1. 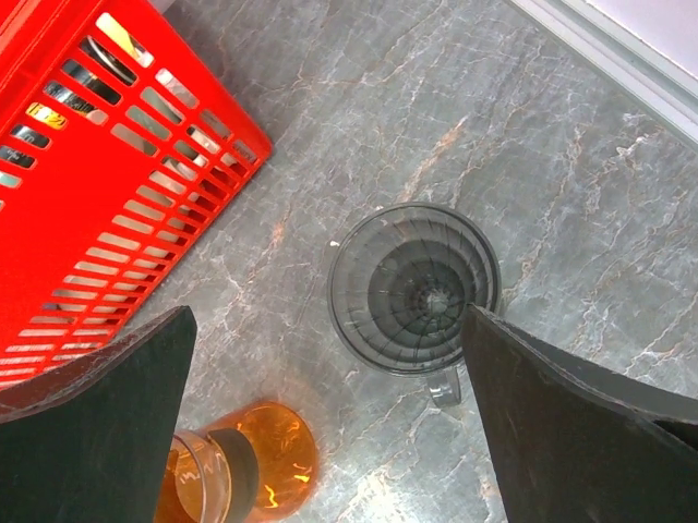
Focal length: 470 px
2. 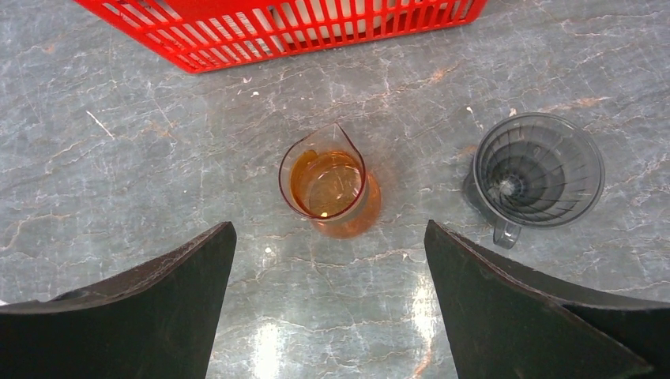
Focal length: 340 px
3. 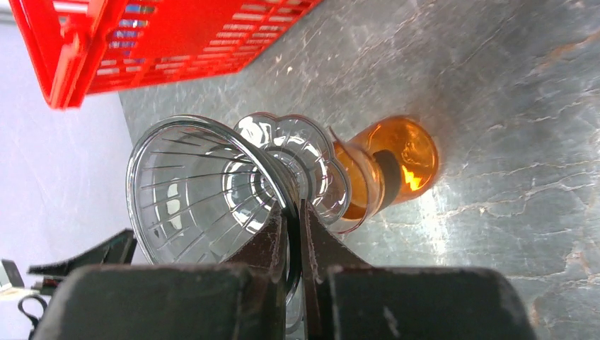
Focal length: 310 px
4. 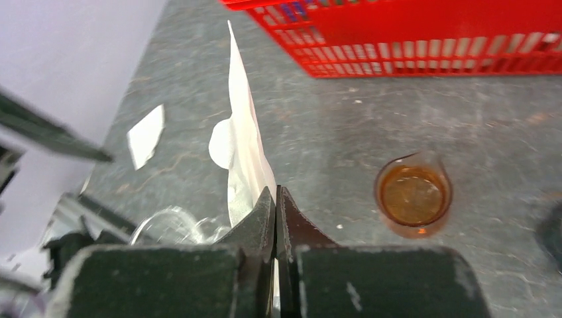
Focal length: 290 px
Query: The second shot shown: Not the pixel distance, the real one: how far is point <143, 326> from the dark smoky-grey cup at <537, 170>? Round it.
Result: 37 cm
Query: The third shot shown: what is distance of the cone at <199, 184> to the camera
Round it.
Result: 19 cm
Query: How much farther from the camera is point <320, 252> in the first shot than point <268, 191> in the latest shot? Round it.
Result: 27 cm
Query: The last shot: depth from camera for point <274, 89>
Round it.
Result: 55 cm
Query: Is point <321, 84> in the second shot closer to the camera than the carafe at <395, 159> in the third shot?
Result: no
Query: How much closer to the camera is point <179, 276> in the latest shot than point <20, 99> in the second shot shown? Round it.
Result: 48 cm
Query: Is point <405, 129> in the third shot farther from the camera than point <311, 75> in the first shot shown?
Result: no
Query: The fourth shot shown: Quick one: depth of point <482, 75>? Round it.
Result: 40 cm
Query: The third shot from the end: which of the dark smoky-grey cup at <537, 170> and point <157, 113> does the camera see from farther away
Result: point <157, 113>
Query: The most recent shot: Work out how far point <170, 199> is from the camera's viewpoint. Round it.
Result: 58 cm
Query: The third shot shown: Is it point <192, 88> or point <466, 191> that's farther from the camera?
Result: point <192, 88>
